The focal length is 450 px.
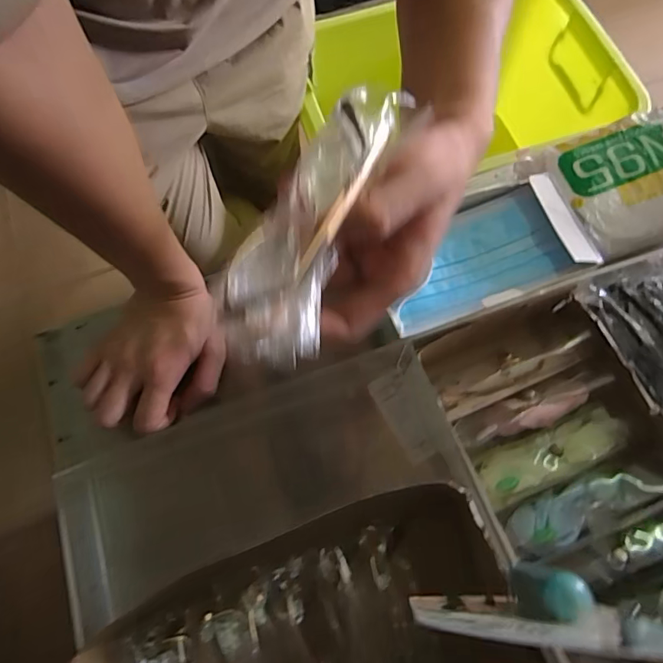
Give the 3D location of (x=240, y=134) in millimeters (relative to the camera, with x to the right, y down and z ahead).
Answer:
(-129, -278, 638)

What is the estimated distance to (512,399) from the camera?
374 mm

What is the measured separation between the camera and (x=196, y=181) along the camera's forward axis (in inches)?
24.76

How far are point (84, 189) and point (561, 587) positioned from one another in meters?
0.308

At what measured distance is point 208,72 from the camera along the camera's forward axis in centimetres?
53.1

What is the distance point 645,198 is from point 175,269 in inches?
16.37

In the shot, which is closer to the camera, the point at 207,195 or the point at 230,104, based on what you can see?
the point at 230,104

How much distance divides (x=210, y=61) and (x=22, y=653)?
1273 mm

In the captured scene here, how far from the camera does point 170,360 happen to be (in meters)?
0.381

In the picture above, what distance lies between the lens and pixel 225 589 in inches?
12.78

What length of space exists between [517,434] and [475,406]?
3.8 cm

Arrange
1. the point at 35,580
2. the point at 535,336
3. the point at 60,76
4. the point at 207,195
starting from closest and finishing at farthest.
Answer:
the point at 60,76 < the point at 535,336 < the point at 207,195 < the point at 35,580

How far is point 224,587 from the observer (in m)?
0.325

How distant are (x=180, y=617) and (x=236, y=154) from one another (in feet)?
2.019

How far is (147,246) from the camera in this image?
1.085 feet

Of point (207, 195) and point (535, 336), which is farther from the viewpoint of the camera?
point (207, 195)

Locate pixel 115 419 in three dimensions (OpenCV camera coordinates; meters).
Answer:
(-0.178, 0.072, 0.372)

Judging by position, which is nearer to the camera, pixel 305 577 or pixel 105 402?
pixel 305 577

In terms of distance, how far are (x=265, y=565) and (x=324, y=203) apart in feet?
0.872

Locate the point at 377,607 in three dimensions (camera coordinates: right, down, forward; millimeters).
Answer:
(33, 196, 321)

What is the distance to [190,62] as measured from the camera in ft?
1.688

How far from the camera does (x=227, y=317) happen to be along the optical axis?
0.192m

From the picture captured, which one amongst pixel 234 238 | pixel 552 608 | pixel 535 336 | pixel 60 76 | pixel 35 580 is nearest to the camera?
pixel 552 608
